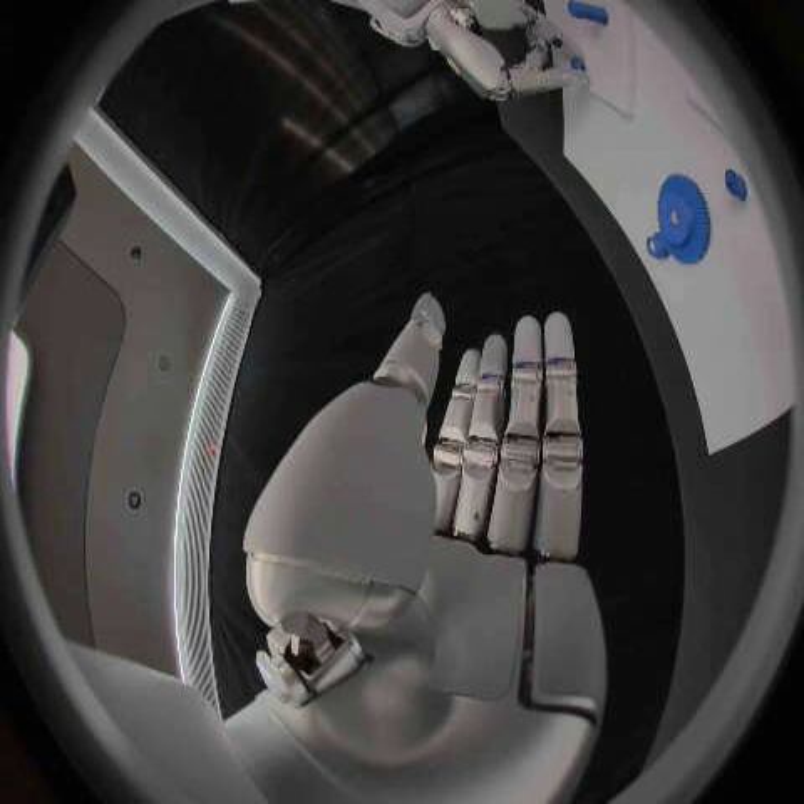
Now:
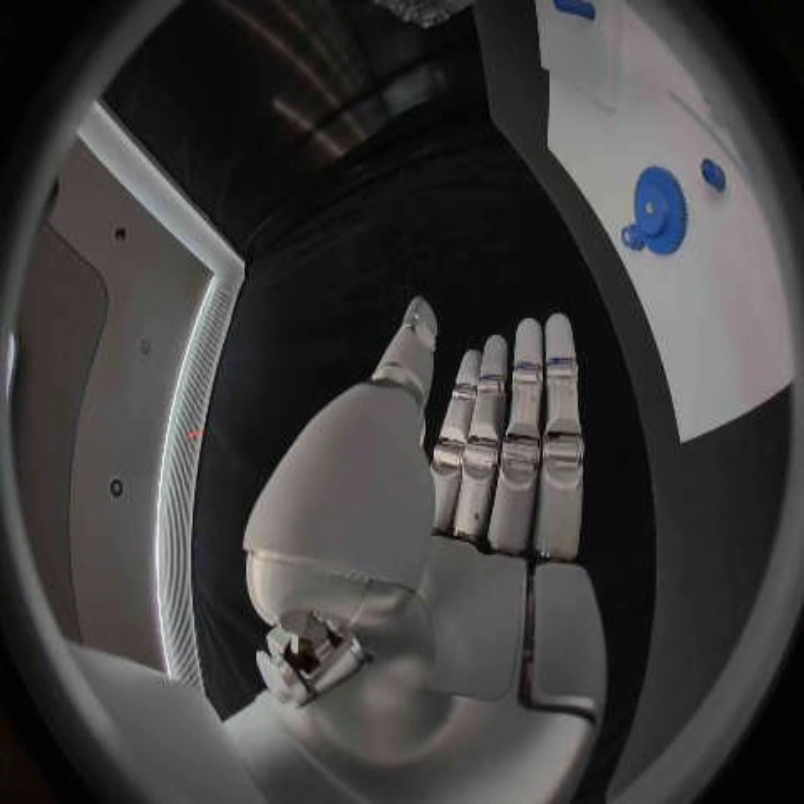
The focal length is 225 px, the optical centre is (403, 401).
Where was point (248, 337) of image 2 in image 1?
[265, 353]
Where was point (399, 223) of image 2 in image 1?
[413, 236]
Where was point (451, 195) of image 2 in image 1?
[464, 204]
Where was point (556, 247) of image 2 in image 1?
[573, 252]
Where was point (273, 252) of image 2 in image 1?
[288, 268]
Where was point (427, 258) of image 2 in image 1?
[443, 270]
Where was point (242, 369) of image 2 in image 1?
[259, 385]
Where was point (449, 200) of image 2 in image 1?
[463, 209]
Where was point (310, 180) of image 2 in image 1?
[322, 195]
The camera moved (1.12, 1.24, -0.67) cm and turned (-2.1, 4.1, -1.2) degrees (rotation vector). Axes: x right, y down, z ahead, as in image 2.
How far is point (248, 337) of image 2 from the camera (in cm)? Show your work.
In image 1: (265, 353)
Lens distortion: too large to triangulate
Depth ≈ 108.9 cm
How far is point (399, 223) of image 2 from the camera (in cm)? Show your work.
In image 1: (413, 236)
Lens distortion: too large to triangulate
Depth ≈ 83.8 cm
